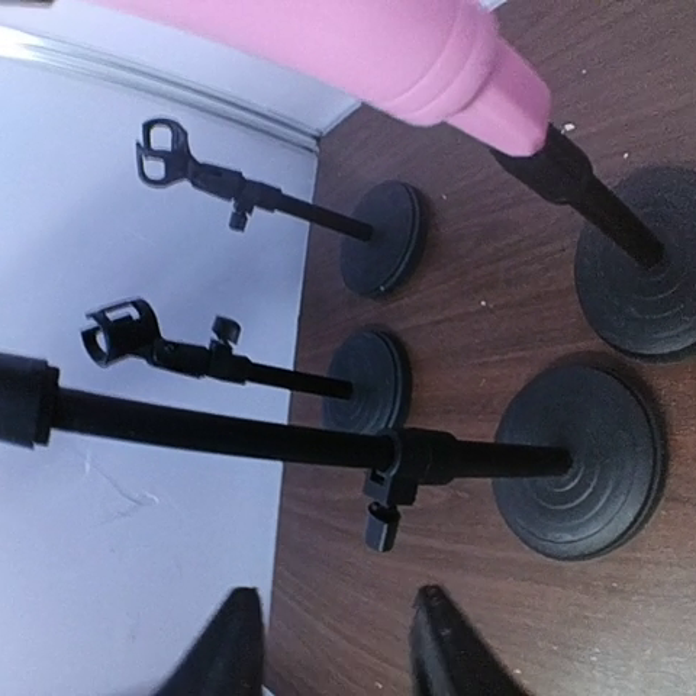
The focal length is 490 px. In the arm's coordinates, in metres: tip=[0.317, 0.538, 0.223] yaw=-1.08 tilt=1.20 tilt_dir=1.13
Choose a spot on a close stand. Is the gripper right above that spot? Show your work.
Close stand: at (366, 390)
Where the gripper would land: (678, 538)
Error right in the picture ≈ -0.221 m
Error up in the picture ≈ 0.146 m
Picture right, in the arm's axes = (cos(yaw), sin(yaw)) = (cos(-1.08), sin(-1.08)) = (0.471, -0.882)
Picture up, in the arm's axes = (-sin(yaw), cos(yaw)) = (0.882, 0.471)
Move = error right × picture right + error up × picture up = -0.221 × (0.471, -0.882) + 0.146 × (0.882, 0.471) = (0.025, 0.264) m
Target = tip + move = (0.317, 0.538) + (0.025, 0.264) = (0.342, 0.802) m
Distance to move = √(0.025² + 0.264²) = 0.265 m
Lined up (within 0.02 m)? 0.265 ≥ 0.02, so no
